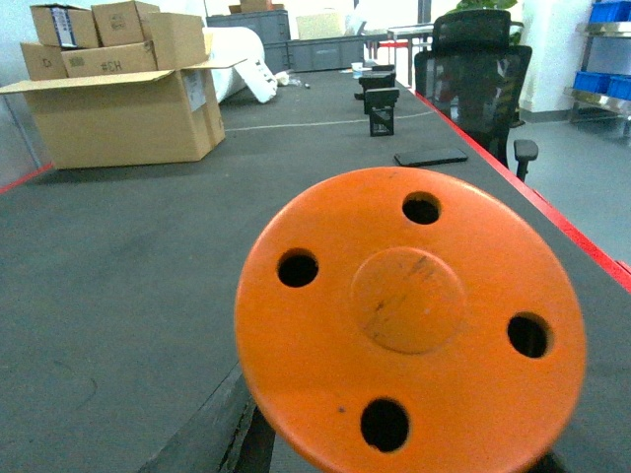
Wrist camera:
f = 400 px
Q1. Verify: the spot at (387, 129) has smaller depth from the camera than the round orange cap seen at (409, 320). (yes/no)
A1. no

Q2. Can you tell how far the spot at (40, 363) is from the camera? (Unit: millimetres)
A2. roughly 478 millimetres

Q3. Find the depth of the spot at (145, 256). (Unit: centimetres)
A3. roughly 68.8 centimetres

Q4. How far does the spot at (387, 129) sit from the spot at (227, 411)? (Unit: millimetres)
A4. roughly 1229 millimetres

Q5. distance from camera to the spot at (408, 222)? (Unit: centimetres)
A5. roughly 7.7 centimetres

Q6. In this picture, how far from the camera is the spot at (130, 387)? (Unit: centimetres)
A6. roughly 43.4 centimetres

